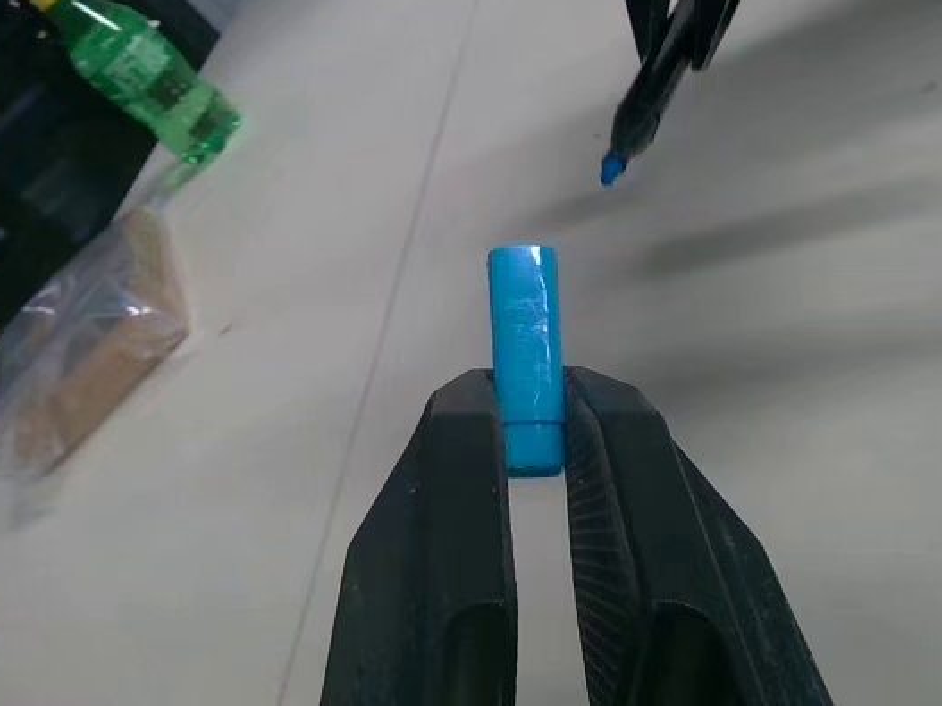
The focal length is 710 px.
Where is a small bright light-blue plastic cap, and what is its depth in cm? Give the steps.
Location: (526, 354)
Edges: (522, 245), (533, 475)
Apparent size = √((533 − 522)² + (475 − 245)²) = 230 px
Real size ≈ 3.3 cm
Distance = focal length × real size ÷ apparent size = 710 × 3.3 ÷ 230 = 10.2 cm
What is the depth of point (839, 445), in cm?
16.2
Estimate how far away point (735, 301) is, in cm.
20.0
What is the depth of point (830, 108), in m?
0.216
